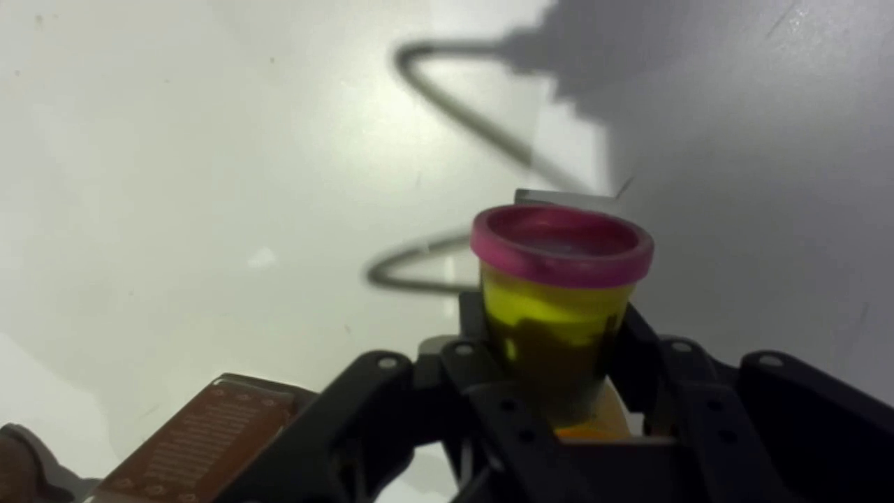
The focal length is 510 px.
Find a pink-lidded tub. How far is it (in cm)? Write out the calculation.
Position in the image: (561, 297)
Edges: (480, 277), (614, 334)
Apparent size = √((614 − 480)² + (334 − 277)²) = 146 px
True size ≈ 3.9 cm
Depth = focal length × true size / apparent size = 510 × 3.9 / 146 = 13.6 cm
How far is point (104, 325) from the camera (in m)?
0.238
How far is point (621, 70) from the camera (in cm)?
16.9
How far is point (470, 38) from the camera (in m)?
0.173
